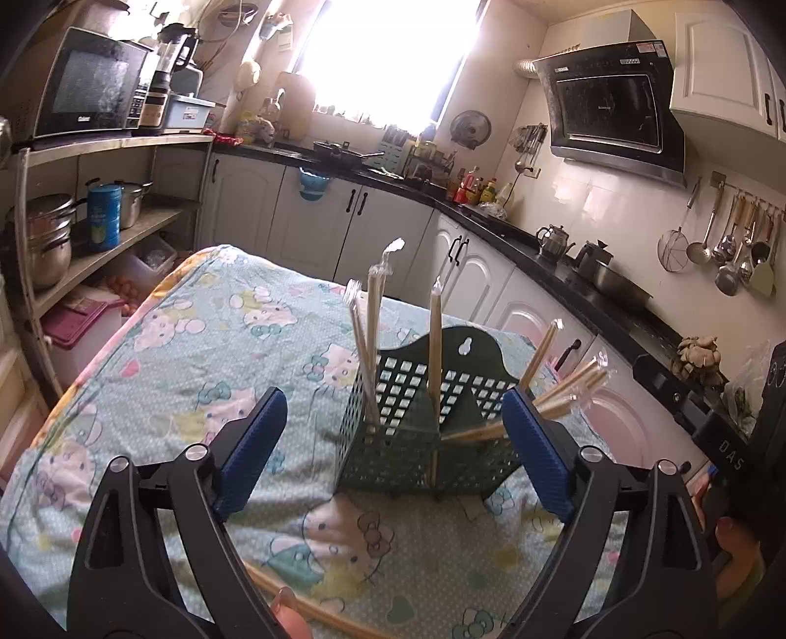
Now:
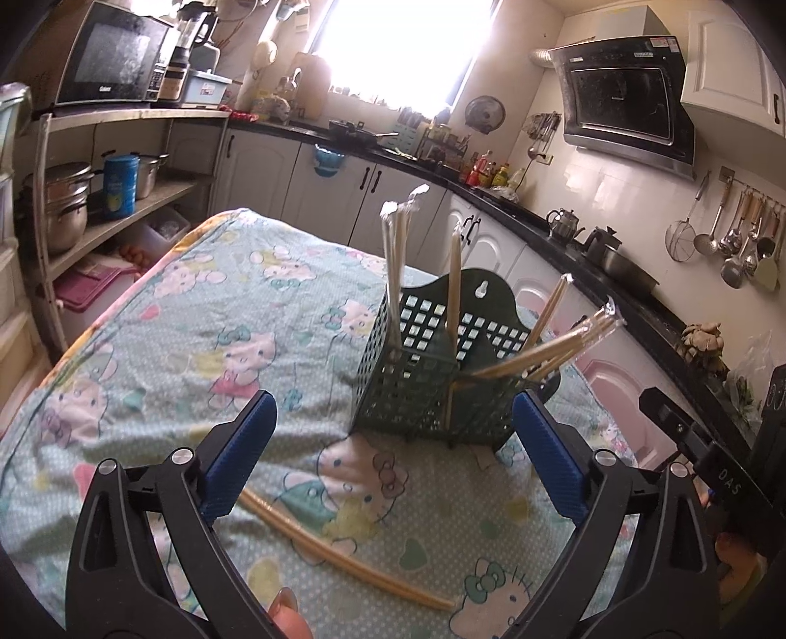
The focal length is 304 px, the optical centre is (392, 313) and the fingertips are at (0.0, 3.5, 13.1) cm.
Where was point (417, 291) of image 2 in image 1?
[396, 353]
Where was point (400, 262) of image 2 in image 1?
[375, 324]
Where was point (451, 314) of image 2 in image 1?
[433, 377]
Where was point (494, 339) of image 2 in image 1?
[480, 392]
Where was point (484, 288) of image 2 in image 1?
[467, 345]
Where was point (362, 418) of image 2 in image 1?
[345, 481]
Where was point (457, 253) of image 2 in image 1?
[437, 311]
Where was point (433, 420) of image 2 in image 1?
[420, 474]
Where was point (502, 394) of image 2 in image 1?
[487, 454]
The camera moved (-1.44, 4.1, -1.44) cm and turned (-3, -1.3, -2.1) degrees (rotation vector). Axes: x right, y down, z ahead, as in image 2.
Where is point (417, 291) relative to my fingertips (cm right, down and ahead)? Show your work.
Match in image 1: (396, 353)
Lens distortion: small
Corrected for the turn = (396, 353) rotated by (3, 1.3, 2.1) degrees = (402, 337)
Parallax in y = 337 - 291 = 46 px
Pixels from centre = 337 - 313 = 24 px
Depth = (focal length × move down - pixels from centre × move ahead) / parallax = (304 × 4.1 - 24 × (-1.44)) / 46 = (1246.4 - (-34.56)) / 46 = 1280.96 / 46 = 27.8 cm
Right of the camera = (x - centre x) × depth / focal length = (417 - 392) × 27.8 / 304 = 2.3 cm
Down from the camera = (y - centre y) × depth / focal length = (291 - 313) × 27.8 / 304 = -2.0 cm
Offset = (right, down, depth) - fingertips = (2.3, -2.0, 27.8) - (0.0, 3.5, 13.1) = (2.3, -5.5, 14.7) cm
If I closed now, would that point be between the fingertips? no
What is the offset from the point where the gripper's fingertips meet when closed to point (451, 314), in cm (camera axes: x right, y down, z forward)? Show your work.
Match in image 1: (433, 377)
Lens distortion: small
Corrected for the turn = (433, 377) rotated by (3, 1.3, 2.1) degrees = (438, 362)
Parallax in y = 362 - 314 = 48 px
Pixels from centre = 362 - 313 = 49 px
Depth = (focal length × move down - pixels from centre × move ahead) / parallax = (304 × 4.1 - 49 × (-1.44)) / 48 = (1246.4 - (-70.56)) / 48 = 1316.96 / 48 = 27.4 cm
Right of the camera ≈ 5.5 cm
Down from the camera ≈ 0.1 cm
Offset = (right, down, depth) - fingertips = (5.5, 0.1, 27.4) - (0.0, 3.5, 13.1) = (5.5, -3.4, 14.3) cm
If I closed now, would that point be between the fingertips? no
